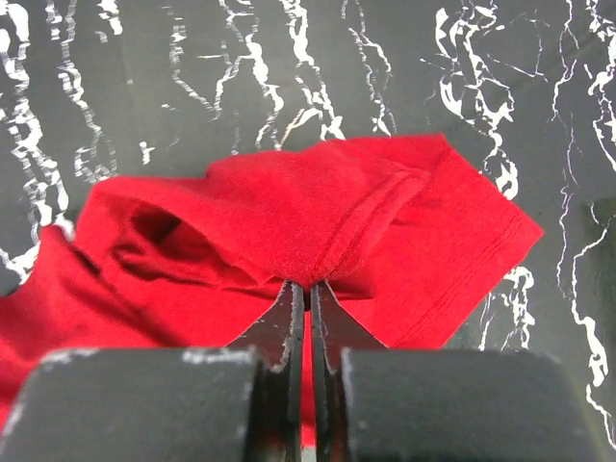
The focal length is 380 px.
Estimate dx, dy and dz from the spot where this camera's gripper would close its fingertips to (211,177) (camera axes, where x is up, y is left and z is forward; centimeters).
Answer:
(5.6, 6.2, 8.9)

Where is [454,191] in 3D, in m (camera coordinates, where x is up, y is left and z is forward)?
(0.032, -0.103, 0.270)

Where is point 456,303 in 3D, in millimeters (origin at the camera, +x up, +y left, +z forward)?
(-50, -105, 272)

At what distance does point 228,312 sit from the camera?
0.24 metres

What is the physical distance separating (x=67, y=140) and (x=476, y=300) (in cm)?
31.7

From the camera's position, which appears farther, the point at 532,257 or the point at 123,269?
the point at 532,257

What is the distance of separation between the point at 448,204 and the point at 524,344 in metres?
0.12

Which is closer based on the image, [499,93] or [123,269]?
[123,269]

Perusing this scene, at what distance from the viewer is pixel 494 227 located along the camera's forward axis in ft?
0.90

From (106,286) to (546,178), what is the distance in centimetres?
31.7

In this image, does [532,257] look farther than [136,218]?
Yes

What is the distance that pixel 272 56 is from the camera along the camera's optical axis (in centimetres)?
27.1

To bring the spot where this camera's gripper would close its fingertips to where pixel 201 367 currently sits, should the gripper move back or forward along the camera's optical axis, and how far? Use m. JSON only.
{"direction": "back", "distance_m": 0.113}

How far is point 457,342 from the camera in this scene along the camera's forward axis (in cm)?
27.9

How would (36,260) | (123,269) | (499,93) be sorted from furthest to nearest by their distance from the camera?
1. (499,93)
2. (36,260)
3. (123,269)

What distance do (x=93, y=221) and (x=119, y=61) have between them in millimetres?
121

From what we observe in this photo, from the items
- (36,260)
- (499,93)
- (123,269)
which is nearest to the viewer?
(123,269)

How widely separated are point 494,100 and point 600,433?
0.969 feet

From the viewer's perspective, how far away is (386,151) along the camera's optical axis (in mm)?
266

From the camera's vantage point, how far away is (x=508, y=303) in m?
0.28

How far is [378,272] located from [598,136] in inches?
7.74

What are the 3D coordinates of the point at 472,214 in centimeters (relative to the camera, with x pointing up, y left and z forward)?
(1.5, -11.6, 27.2)

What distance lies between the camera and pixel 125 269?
234mm

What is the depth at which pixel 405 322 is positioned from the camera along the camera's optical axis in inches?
10.56

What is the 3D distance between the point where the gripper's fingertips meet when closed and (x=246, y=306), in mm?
101

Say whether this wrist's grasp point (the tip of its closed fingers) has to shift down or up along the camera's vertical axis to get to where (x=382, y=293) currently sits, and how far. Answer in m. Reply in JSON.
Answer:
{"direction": "down", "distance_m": 0.021}

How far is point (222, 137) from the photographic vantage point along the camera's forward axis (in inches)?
10.67
